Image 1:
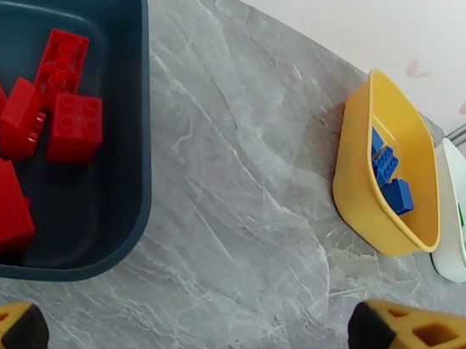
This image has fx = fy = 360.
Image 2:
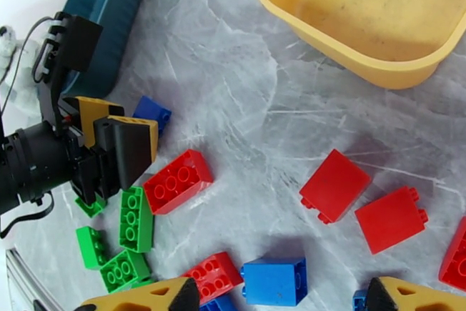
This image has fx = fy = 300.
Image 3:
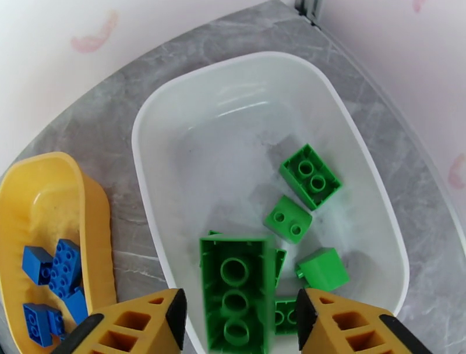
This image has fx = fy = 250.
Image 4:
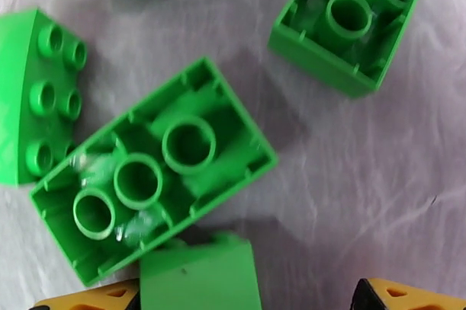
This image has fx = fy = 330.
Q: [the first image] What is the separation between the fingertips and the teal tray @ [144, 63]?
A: Approximately 17.7 cm.
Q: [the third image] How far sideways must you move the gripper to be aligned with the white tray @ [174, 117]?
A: Looks like 5.9 cm to the left.
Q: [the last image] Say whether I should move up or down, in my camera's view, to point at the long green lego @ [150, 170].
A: Up, toward the long green lego @ [150, 170].
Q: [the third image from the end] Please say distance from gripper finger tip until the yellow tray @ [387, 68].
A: The yellow tray @ [387, 68] is 13.1 cm away.
